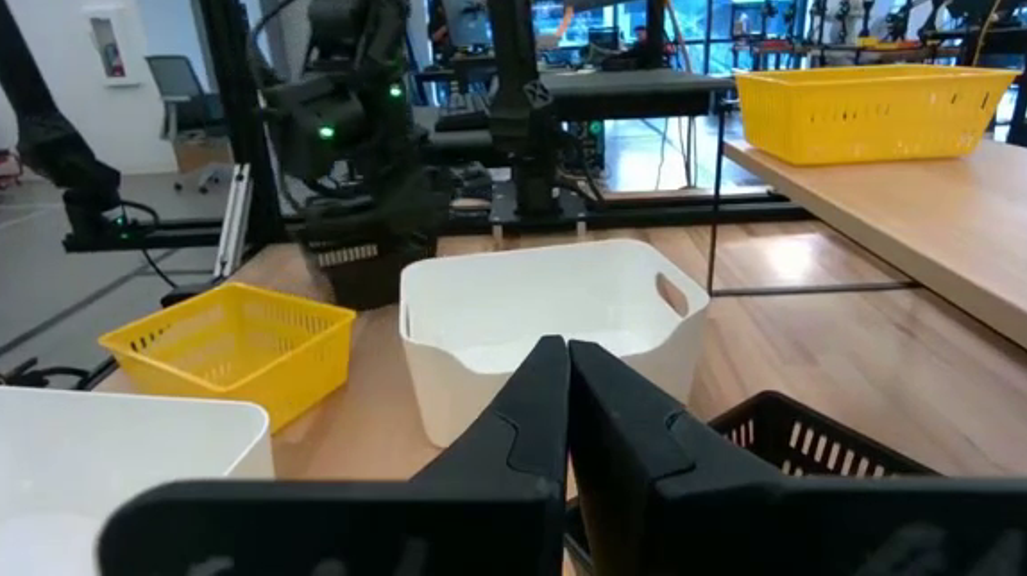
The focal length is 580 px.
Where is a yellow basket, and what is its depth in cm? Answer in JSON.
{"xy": [247, 344], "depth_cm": 49.6}
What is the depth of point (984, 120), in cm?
39.8
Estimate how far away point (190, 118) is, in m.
3.576
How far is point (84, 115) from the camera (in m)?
3.784
